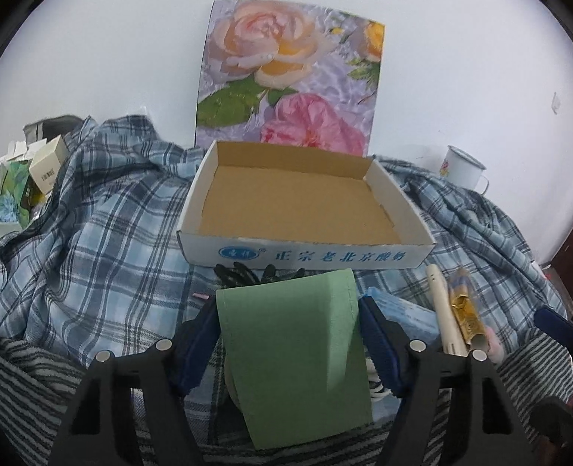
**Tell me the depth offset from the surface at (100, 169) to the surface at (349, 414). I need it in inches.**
-5.3

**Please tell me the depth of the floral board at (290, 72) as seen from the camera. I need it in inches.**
11.8

